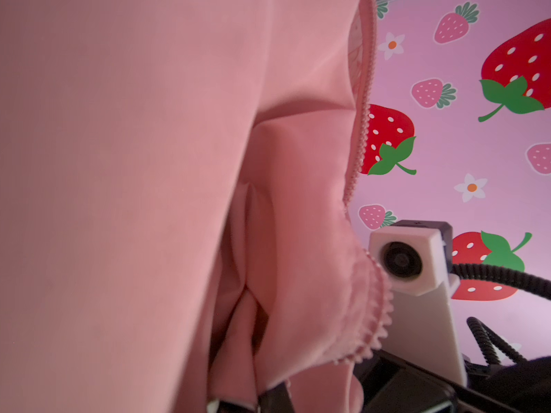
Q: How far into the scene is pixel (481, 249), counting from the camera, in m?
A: Looks like 0.608 m.
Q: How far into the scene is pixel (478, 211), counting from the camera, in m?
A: Looks like 0.608 m.
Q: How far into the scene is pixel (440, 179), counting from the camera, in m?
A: Looks like 0.626 m.
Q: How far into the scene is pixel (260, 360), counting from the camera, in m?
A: Looks like 0.070 m.
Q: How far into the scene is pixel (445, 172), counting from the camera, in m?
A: Looks like 0.623 m.
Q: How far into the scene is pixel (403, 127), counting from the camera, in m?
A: Looks like 0.646 m.
